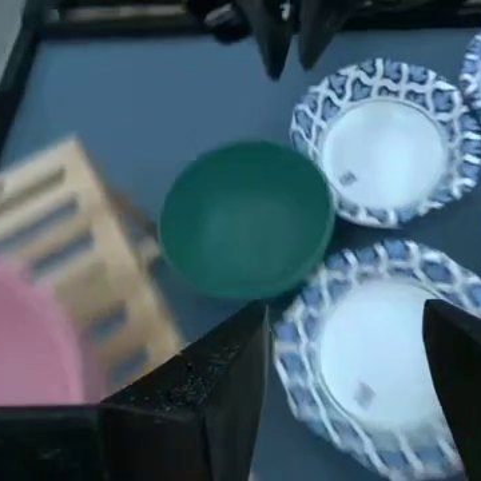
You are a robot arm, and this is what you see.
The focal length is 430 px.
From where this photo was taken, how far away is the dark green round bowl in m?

0.413

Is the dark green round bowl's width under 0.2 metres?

Yes

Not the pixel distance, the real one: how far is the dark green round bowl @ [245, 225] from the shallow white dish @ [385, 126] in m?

0.190

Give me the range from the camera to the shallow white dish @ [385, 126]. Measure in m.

0.469

